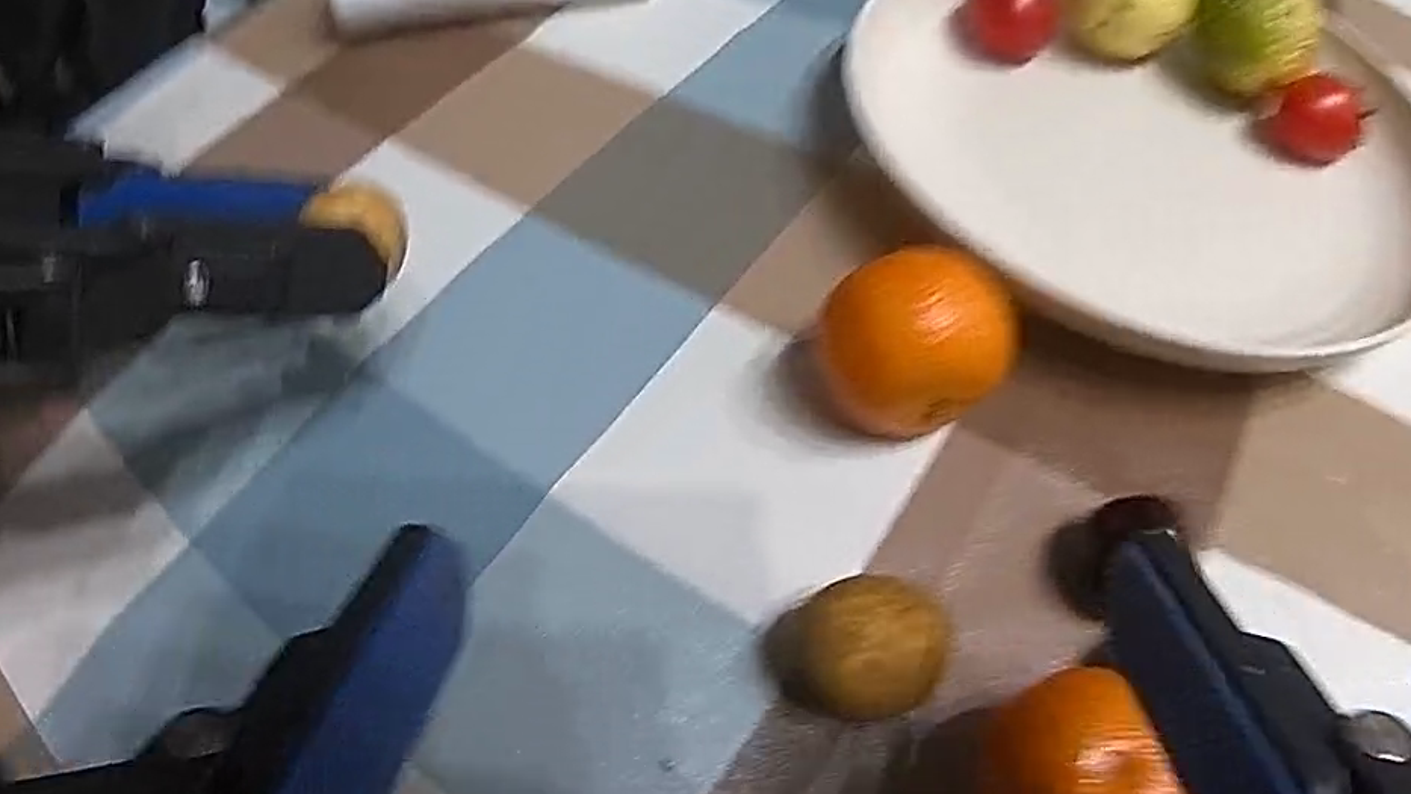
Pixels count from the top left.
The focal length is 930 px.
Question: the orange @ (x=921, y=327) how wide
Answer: 0.041 m

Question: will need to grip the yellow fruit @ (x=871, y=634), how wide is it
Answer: 0.027 m

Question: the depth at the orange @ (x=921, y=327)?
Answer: 0.181 m

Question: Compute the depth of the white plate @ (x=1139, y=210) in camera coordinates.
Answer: 0.253 m

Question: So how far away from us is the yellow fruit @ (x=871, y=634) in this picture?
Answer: 0.152 m

